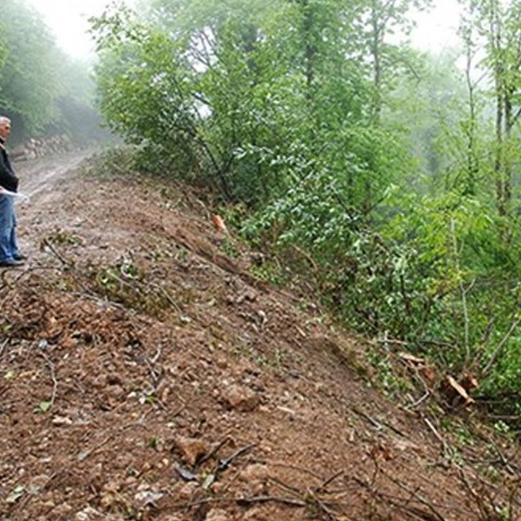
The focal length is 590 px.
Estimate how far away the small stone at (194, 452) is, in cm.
318.2
